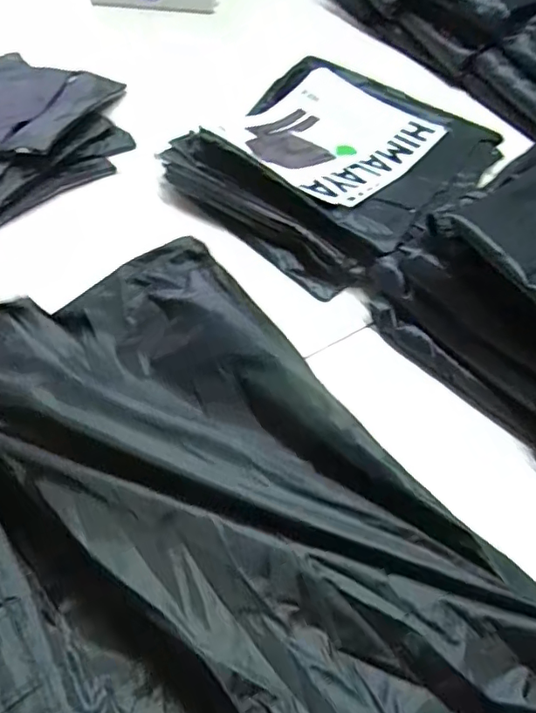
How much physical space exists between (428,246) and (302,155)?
0.252 metres

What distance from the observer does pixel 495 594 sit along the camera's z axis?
0.316 metres

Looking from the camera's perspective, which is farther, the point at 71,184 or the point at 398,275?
the point at 71,184

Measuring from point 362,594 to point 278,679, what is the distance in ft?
0.218

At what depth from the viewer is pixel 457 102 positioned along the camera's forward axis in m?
0.934

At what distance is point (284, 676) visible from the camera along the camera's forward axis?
0.307m

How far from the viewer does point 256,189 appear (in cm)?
61.0

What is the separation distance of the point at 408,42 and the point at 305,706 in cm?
105.7

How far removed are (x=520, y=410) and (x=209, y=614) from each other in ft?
1.069

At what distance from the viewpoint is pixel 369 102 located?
0.790 m

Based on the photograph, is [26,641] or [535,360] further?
[535,360]

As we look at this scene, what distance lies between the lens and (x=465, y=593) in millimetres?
317

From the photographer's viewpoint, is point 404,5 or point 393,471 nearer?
point 393,471

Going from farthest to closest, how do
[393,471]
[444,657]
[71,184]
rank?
[71,184], [393,471], [444,657]

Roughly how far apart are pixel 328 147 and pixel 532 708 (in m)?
0.647

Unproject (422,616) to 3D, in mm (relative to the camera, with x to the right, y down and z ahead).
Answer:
(90, 151, 315)

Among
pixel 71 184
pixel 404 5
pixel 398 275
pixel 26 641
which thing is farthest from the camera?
pixel 404 5

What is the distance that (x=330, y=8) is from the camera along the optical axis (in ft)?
3.523

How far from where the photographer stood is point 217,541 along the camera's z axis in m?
0.336

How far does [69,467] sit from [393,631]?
22.3 cm

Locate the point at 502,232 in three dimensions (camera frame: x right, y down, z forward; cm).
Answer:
(20.5, -10.9, 47.3)

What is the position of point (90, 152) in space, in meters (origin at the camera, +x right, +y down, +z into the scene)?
(-0.227, -0.262, 0.693)

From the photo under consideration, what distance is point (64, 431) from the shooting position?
0.350 metres
